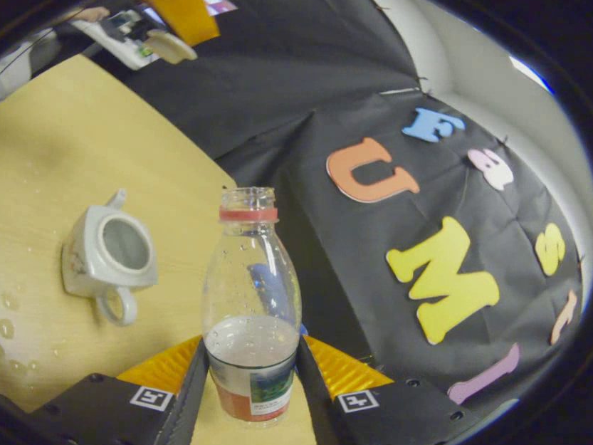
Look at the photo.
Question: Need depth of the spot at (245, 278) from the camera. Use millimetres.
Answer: 102 millimetres.

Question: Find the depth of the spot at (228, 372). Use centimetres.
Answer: 9 centimetres.

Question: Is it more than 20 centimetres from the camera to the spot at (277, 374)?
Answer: Nope.

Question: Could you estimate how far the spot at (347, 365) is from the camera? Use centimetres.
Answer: 9 centimetres.

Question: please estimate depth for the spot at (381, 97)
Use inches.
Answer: 35 inches.

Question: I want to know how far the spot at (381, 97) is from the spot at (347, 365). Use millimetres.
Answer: 1142 millimetres.

